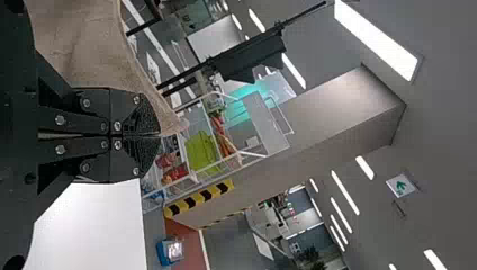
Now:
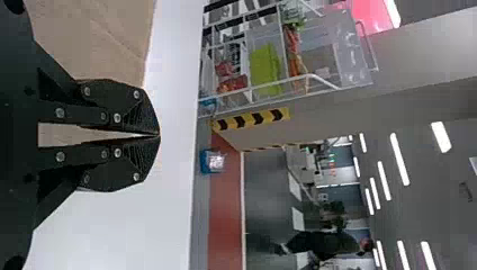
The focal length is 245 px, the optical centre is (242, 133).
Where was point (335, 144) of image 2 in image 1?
[290, 191]
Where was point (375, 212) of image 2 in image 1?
[345, 247]
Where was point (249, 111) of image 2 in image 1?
[196, 191]
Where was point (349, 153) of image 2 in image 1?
[305, 196]
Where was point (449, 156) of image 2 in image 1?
[375, 182]
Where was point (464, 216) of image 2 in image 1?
[405, 230]
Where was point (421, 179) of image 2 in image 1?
[366, 206]
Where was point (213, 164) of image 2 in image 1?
[172, 254]
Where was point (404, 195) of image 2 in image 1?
[359, 224]
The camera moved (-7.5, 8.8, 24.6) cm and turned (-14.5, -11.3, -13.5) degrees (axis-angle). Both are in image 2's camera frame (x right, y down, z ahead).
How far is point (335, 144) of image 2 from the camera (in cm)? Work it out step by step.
Same point in image 1: (290, 191)
Lens distortion: small
Without the rotation = (290, 191) rotated by (14.5, 11.3, 13.5) degrees = (332, 145)
Shift in x = 332 - 335 = -3 px, too small to triangulate
Depth: about 1145.4 cm
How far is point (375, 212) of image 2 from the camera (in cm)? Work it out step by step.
Same point in image 1: (345, 247)
Lens distortion: small
Without the rotation = (345, 247) rotated by (14.5, 11.3, 13.5) degrees = (370, 211)
Shift in x = 370 - 375 = -5 px, too small to triangulate
Depth: about 998.8 cm
